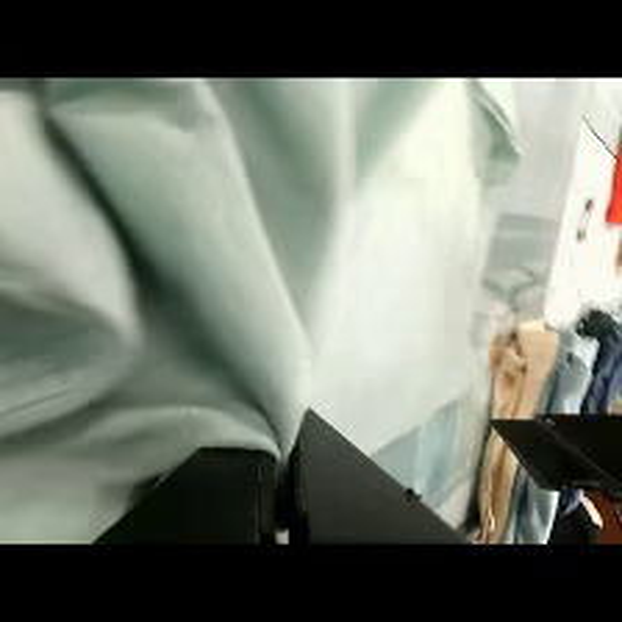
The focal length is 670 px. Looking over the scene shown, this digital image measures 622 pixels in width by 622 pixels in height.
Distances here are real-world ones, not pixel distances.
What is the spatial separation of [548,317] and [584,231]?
166mm

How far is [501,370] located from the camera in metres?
0.65

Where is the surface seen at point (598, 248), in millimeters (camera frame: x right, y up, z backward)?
(467, 111, -1010)

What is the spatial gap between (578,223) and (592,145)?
0.10 m

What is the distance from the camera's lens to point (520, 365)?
665mm

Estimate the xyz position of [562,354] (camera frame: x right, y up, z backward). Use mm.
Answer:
(268, -32, -656)

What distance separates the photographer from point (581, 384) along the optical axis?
66.4 cm

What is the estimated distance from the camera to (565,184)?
0.73 metres

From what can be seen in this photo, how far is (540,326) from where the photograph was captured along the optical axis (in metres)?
0.70

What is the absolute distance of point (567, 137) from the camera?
0.70 meters

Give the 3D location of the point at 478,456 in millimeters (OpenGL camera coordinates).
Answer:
(189, -135, -665)

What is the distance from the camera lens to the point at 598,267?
1.05 m

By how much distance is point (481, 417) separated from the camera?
0.64 meters

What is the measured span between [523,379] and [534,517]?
0.475ft

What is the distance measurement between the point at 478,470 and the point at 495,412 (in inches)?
2.47

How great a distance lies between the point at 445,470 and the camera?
57.6cm
